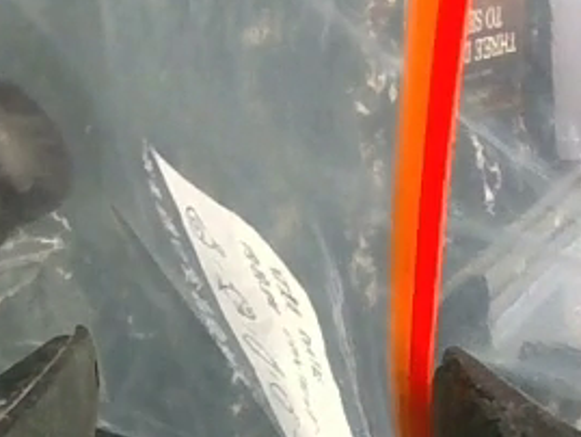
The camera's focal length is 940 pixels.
From the camera's viewpoint, the farther of point (93,14) and point (497,420) is point (93,14).
The camera sees point (500,433) at a depth of 0.100 meters.
In the depth comparison of point (93,405) and point (72,316), the closer one is point (93,405).
Point (42,156) has a depth from the camera of 0.358 meters.
Measured from the camera, point (104,275) is 0.393 meters away.
